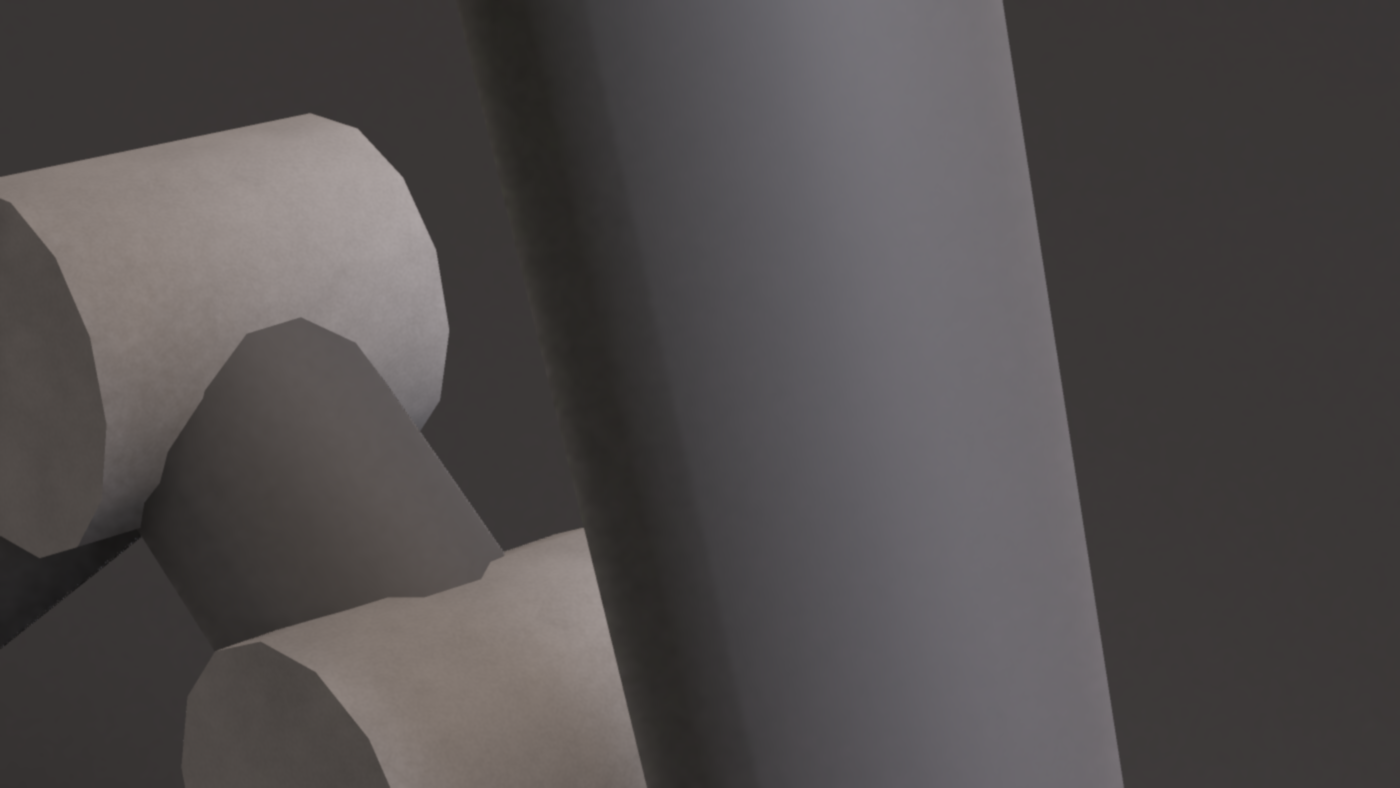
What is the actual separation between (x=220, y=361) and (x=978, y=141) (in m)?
0.26

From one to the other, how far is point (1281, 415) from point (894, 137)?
0.97m

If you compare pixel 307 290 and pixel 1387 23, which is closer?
pixel 307 290

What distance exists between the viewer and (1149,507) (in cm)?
123.2

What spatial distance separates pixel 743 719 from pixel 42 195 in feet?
0.84

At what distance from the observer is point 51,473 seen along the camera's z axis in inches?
24.94

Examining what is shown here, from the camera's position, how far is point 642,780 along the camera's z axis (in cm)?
59.8

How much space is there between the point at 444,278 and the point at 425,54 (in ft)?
1.74

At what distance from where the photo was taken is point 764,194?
1.299 feet

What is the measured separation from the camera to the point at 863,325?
1.337ft

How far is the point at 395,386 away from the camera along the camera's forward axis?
26.21 inches

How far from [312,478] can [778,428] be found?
0.23 metres

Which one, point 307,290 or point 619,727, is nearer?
point 619,727

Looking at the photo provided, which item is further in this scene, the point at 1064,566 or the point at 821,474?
the point at 1064,566

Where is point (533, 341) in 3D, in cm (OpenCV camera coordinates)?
(-8.4, -2.7, 144.1)

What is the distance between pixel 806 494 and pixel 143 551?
0.81 m

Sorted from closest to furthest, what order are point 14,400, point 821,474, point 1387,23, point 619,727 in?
point 821,474 → point 619,727 → point 14,400 → point 1387,23

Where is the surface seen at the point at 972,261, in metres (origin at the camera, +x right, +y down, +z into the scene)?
(0.040, -0.019, 0.414)

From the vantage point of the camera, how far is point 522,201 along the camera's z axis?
0.42 m

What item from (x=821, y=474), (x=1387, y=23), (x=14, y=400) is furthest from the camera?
(x=1387, y=23)

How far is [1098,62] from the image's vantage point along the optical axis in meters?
2.01

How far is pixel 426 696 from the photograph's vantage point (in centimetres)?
57.4

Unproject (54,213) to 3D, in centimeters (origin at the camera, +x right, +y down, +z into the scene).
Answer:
(-14.0, -3.9, 62.0)
